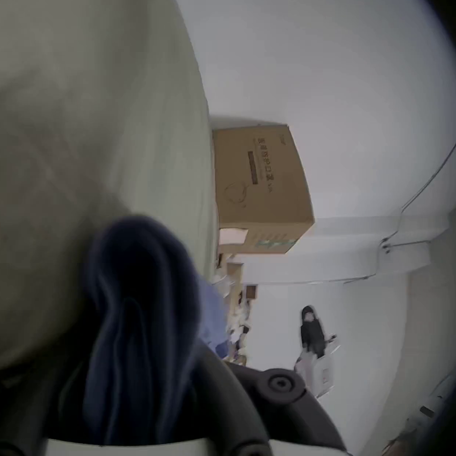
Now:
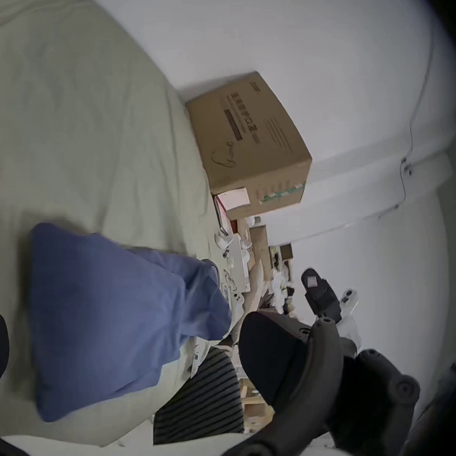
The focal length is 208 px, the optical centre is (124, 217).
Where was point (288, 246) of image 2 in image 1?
[253, 287]
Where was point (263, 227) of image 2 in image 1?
[240, 266]
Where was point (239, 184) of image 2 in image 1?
[244, 225]
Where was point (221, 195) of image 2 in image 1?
[222, 230]
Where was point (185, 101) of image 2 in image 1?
[213, 129]
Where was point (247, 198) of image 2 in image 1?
[243, 238]
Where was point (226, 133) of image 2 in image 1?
[244, 174]
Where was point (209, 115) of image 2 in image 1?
[232, 151]
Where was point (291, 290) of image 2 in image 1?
[246, 328]
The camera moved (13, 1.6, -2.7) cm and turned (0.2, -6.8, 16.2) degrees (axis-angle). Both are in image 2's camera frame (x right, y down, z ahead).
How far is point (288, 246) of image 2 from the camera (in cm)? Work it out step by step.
Match in image 1: (253, 287)
Lens distortion: too large to triangulate
Estimated depth: about 241.2 cm
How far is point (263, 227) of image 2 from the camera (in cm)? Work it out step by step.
Match in image 1: (240, 266)
Lens distortion: too large to triangulate
Estimated depth: about 163.4 cm
